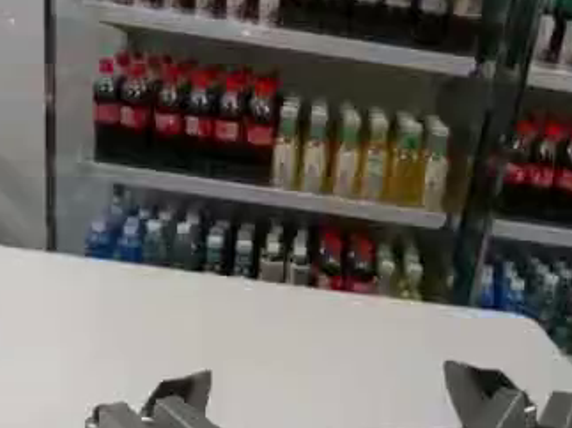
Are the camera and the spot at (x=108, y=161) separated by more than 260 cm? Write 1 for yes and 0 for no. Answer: 0
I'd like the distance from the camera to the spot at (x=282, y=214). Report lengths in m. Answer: 1.645 m
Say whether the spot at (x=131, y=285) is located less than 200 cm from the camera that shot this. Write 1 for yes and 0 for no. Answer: 1
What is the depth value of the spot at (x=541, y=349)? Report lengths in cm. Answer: 62.1 cm
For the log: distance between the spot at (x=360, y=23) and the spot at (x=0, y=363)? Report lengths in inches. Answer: 44.1 in
